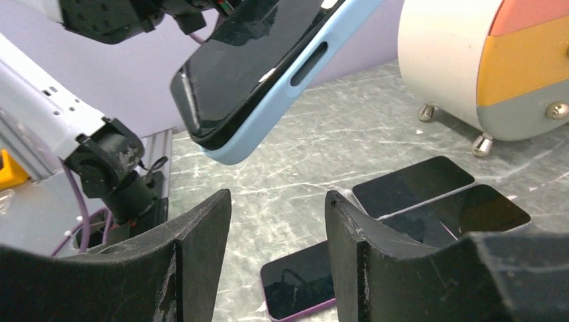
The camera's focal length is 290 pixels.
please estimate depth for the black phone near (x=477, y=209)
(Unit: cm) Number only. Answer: 32.9
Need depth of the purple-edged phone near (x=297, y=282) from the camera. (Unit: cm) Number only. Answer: 30.8
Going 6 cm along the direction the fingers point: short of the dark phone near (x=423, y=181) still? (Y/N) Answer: Y
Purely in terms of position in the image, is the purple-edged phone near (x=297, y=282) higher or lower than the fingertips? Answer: lower
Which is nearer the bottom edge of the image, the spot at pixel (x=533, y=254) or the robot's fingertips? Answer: the spot at pixel (x=533, y=254)
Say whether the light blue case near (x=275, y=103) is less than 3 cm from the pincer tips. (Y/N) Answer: N
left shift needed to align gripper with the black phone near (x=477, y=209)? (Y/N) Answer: N
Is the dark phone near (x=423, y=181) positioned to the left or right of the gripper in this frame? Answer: right
